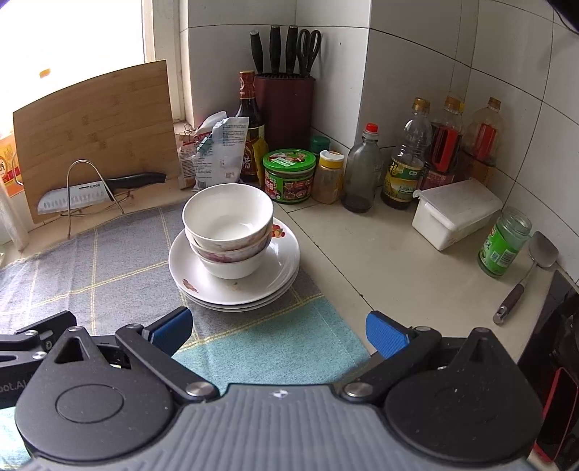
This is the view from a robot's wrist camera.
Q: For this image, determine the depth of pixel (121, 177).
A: 43.9 centimetres.
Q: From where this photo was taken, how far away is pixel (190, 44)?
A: 41.7 centimetres.
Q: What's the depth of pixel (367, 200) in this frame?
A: 49.8 centimetres.
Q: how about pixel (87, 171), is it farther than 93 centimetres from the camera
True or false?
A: False.
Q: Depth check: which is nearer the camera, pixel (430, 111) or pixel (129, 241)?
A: Pixel (129, 241).
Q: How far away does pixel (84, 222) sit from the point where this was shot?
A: 46.7 centimetres.
